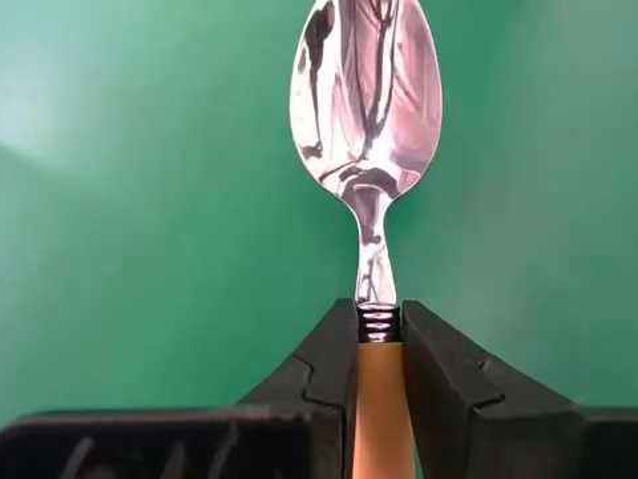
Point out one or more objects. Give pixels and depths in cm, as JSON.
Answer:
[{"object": "orange-handled spoon", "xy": [366, 92], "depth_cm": 10.7}]

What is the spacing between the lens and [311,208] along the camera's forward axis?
0.472 feet

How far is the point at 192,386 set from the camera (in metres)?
0.13

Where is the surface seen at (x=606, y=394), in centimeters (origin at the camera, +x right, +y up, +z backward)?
(8.3, -4.5, -11.9)

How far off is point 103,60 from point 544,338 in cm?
18.5

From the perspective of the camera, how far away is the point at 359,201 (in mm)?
108

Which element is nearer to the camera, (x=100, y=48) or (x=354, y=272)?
(x=354, y=272)

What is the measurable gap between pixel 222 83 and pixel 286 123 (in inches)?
1.19

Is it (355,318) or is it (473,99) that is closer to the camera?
(355,318)

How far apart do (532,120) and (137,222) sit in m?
0.14

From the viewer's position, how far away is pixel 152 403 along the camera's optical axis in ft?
0.44

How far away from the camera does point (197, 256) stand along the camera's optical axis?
14.4 cm

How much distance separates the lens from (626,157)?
13.6cm

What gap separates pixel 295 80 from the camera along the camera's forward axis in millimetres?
114

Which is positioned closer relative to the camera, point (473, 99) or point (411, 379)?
point (411, 379)

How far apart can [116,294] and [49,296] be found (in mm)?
23

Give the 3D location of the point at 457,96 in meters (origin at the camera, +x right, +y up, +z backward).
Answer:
(0.049, 0.050, -0.149)

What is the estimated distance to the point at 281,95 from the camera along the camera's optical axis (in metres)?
0.16
